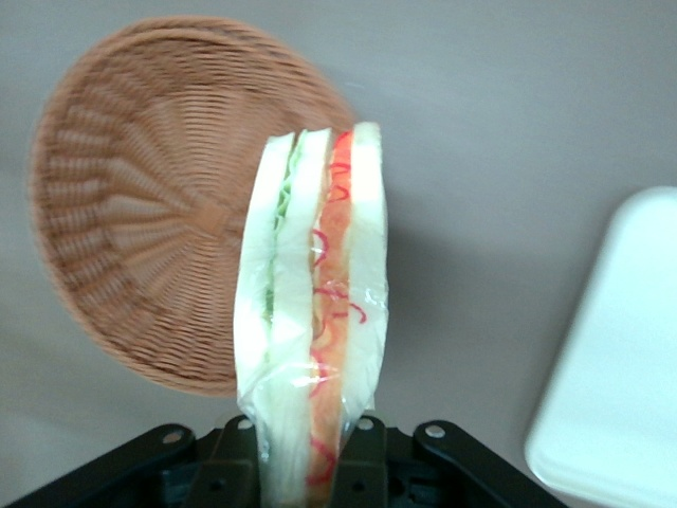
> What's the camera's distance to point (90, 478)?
That's 9 cm.
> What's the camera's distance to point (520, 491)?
That's 9 cm.
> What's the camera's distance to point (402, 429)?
That's 39 cm.
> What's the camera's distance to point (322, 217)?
That's 15 cm.
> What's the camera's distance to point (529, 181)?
That's 32 cm.
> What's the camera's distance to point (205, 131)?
That's 35 cm.
